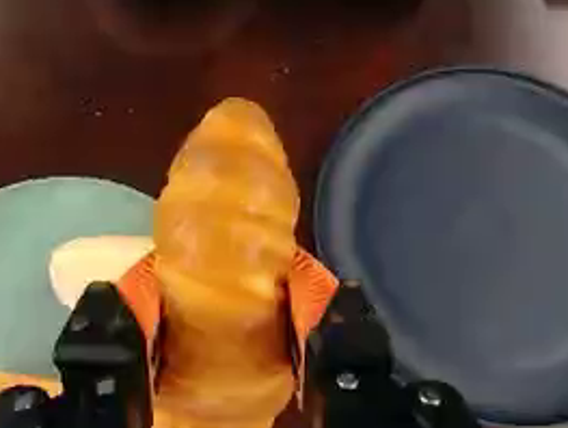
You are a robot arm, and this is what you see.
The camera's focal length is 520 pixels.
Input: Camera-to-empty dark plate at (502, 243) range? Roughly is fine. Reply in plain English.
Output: It's about 391 millimetres away.
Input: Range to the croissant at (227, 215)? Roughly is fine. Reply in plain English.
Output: Estimated at 159 millimetres.
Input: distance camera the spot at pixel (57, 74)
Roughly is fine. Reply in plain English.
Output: I'd estimate 396 millimetres.
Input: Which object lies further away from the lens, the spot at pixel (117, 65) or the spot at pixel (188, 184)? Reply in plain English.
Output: It would be the spot at pixel (117, 65).
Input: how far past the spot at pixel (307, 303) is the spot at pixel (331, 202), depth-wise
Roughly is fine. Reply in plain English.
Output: About 217 millimetres further away.
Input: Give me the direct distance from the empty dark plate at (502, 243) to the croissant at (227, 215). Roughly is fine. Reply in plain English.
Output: Looks like 290 millimetres.
